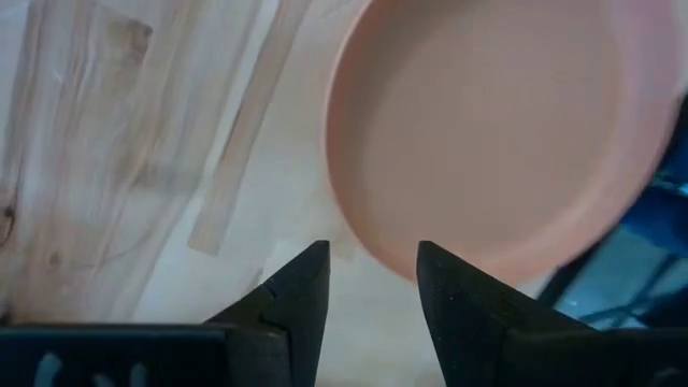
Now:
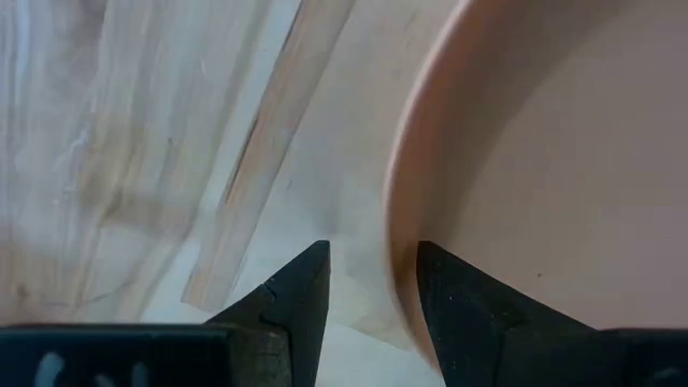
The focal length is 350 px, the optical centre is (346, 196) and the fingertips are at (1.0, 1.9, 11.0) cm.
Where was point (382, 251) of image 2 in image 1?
[328, 189]
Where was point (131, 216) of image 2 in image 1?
[153, 182]
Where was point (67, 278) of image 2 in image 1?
[96, 241]
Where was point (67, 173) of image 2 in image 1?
[107, 153]
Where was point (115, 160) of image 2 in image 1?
[144, 143]
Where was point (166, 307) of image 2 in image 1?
[176, 253]
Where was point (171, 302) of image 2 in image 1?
[180, 247]
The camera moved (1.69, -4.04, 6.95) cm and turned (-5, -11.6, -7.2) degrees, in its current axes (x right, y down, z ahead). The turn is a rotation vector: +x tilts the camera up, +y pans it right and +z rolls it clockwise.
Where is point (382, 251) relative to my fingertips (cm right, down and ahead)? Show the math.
Match in image 1: (328, 189)
Lens distortion: small
Without the rotation = (328, 189) rotated by (5, 11.6, 7.2) degrees = (402, 160)
Parallax in y = 160 - 251 = -91 px
Pixels from centre = 160 - 196 = -36 px
Depth = (focal length * move down - pixels from centre * move ahead) / parallax = (350 * (-4.04) - (-36) * 6.95) / (-91) = (-1414 - (-250.2)) / (-91) = -1163.8 / (-91) = 12.8 cm
Right of the camera = (x - centre x) * depth / focal length = (382 - 346) * 12.8 / 350 = 1.3 cm
Down from the camera = (y - centre y) * depth / focal length = (251 - 196) * 12.8 / 350 = 2.0 cm
Offset = (right, down, depth) - fingertips = (1.3, 2.0, 12.8) - (1.0, 1.9, 11.0) = (0.3, 0.1, 1.8) cm
Between the fingers? no
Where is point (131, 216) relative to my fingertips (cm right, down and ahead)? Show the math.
Match in image 1: (153, 182)
Lens distortion: small
Without the rotation = (153, 182) rotated by (5, 11.6, 7.2) degrees = (240, 135)
Parallax in x = 240 - 131 = 109 px
Pixels from centre = 240 - 346 = -106 px
Depth = (focal length * move right - pixels from centre * move ahead) / parallax = (350 * 1.69 - (-106) * 6.95) / 109 = (591.5 - (-736.7)) / 109 = 1328.2 / 109 = 12.2 cm
Right of the camera = (x - centre x) * depth / focal length = (131 - 346) * 12.2 / 350 = -7.5 cm
Down from the camera = (y - centre y) * depth / focal length = (216 - 196) * 12.2 / 350 = 0.7 cm
Offset = (right, down, depth) - fingertips = (-7.5, 0.7, 12.2) - (1.0, 1.9, 11.0) = (-8.5, -1.2, 1.2) cm
Between the fingers? no
